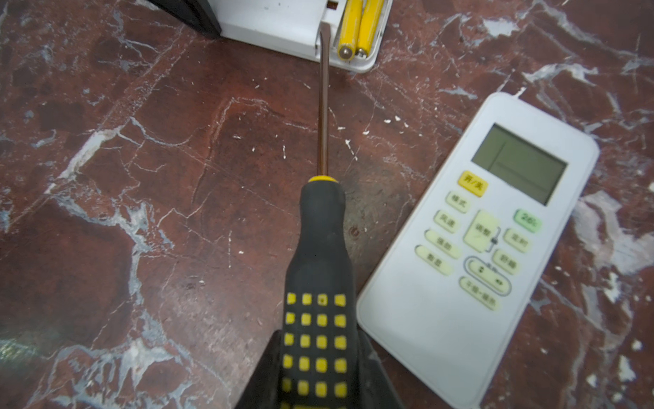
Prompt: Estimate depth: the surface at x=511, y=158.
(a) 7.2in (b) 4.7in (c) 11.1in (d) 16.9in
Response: b

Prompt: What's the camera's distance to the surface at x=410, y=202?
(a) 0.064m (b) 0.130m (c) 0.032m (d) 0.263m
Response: b

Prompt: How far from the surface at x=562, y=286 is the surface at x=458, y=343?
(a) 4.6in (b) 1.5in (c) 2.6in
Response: c

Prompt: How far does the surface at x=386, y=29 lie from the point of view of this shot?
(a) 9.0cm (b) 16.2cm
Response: b

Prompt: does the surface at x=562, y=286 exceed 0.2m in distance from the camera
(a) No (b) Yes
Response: a

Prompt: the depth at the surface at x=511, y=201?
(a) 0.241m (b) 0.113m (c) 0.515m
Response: b

